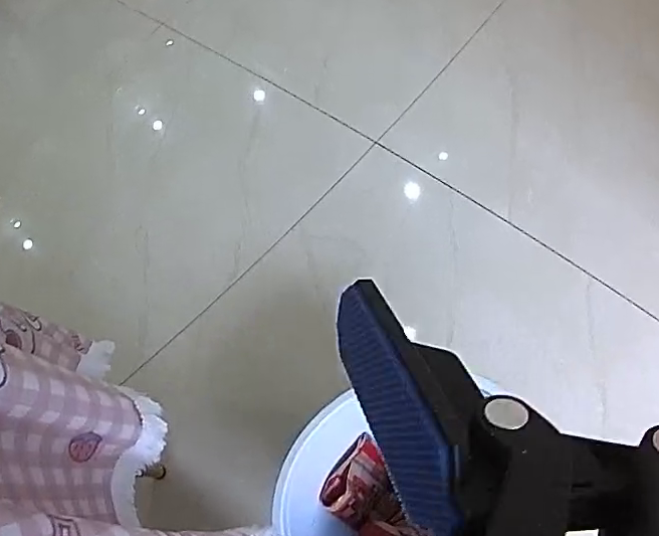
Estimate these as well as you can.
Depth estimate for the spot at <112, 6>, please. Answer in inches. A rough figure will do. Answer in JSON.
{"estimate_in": 62}
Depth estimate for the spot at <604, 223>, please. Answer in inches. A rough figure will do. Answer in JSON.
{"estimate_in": 32}
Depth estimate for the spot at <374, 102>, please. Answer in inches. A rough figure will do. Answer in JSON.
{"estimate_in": 42}
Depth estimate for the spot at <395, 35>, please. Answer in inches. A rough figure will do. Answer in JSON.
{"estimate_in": 45}
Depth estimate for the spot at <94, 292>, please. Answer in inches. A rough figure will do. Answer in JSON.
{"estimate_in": 42}
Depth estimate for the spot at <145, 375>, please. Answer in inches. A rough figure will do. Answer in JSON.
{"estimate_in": 37}
